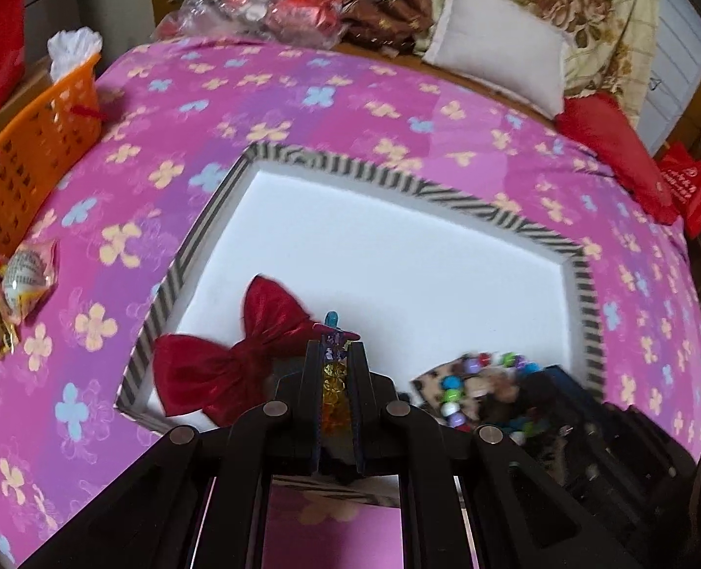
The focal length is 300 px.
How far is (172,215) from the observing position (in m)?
0.217

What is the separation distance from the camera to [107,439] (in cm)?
13.2

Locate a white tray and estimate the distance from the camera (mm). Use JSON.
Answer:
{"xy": [386, 248], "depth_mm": 233}

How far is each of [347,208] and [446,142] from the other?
0.609 ft

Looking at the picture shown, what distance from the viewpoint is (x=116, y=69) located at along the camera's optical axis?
1.015 feet

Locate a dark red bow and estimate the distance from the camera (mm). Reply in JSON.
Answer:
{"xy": [239, 356], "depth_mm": 158}

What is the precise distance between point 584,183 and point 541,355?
362 mm

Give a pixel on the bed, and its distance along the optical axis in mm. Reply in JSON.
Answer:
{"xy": [288, 102], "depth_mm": 325}

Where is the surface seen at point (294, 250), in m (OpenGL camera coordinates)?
(-0.041, 0.025, -0.220)

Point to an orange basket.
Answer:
[23,165]

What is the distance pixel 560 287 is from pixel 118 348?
38.6 cm

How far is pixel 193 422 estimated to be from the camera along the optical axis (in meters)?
0.153

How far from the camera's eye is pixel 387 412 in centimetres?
7.8

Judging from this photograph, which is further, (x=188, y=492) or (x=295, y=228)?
(x=295, y=228)

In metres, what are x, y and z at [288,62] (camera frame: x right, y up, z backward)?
(-0.097, 0.368, -0.396)

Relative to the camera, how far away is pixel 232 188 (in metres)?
0.212

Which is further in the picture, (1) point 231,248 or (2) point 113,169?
(2) point 113,169

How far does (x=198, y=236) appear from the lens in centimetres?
18.2

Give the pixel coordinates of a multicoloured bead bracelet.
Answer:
[455, 400]

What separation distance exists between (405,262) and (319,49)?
20.42 inches

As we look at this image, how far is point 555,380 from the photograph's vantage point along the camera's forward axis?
0.134 metres

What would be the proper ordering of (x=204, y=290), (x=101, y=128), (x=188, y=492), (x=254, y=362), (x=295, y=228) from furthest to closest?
(x=101, y=128) → (x=295, y=228) → (x=204, y=290) → (x=254, y=362) → (x=188, y=492)
